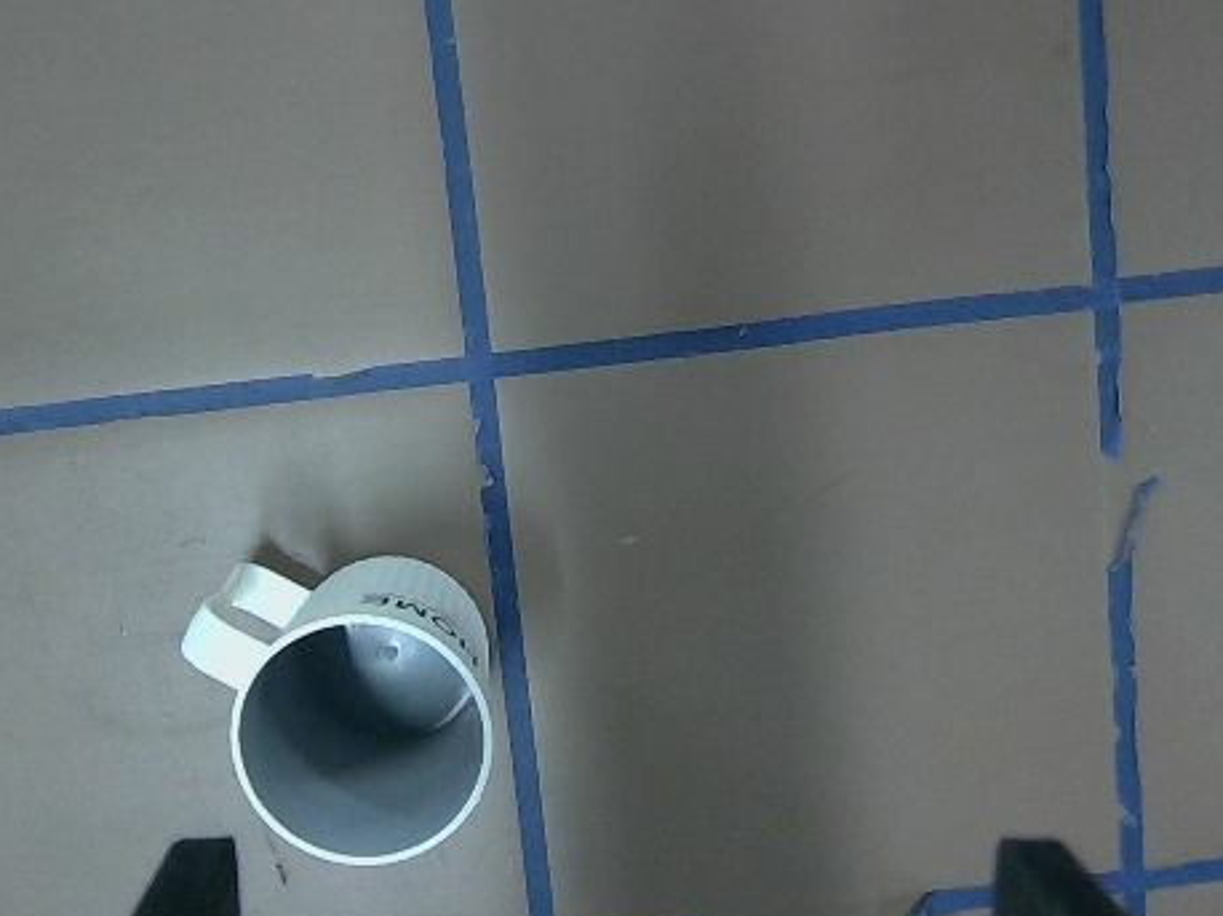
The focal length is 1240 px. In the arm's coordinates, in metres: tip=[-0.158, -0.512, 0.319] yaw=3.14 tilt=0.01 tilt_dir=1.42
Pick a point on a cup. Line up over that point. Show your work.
Cup: pixel (359, 674)
Spot straight below the gripper: (546, 477)
Error right in the image ≈ -0.074 m
Error up in the image ≈ -0.077 m
Image right, in the arm's axes = (cos(yaw), sin(yaw)) = (cos(3.14), sin(3.14)) = (-1.000, 0.002)
Image up, in the arm's axes = (-sin(yaw), cos(yaw)) = (-0.002, -1.000)
Move = error right · image right + error up · image up = -0.074 · (-1.000, 0.002) + (-0.077) · (-0.002, -1.000) = (0.074, 0.077) m
Goal = tip + move = (-0.158, -0.512) + (0.074, 0.077) = (-0.084, -0.435) m
Length of the move = √(0.074² + 0.077²) = 0.107 m
Lined up before moving (within 0.02 m)? 0.107 ≥ 0.02, so no
